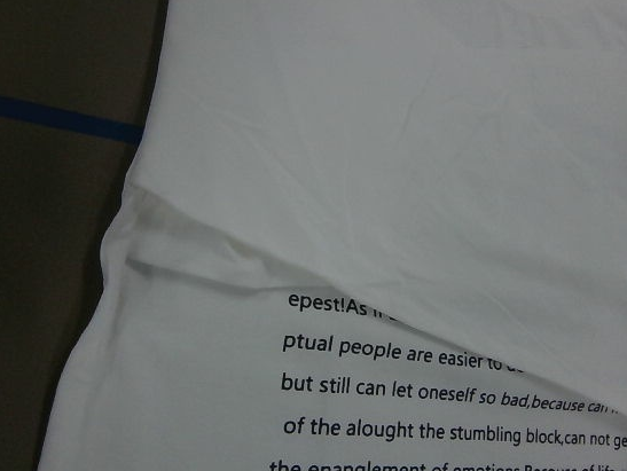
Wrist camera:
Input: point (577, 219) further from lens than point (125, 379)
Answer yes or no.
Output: yes
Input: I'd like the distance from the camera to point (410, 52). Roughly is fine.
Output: 14 in
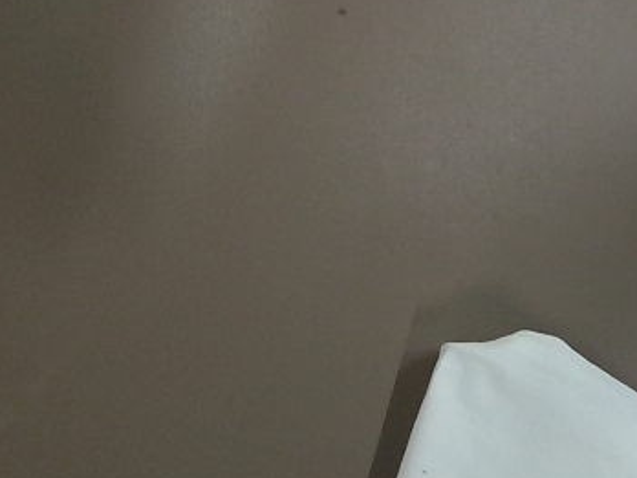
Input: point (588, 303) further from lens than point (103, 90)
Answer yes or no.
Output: yes
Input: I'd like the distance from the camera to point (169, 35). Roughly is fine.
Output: 12 in
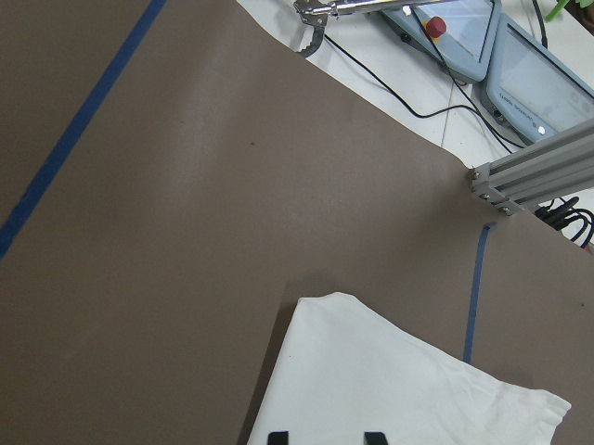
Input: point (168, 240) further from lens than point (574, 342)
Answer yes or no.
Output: no
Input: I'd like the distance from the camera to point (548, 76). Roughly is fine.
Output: 31 in
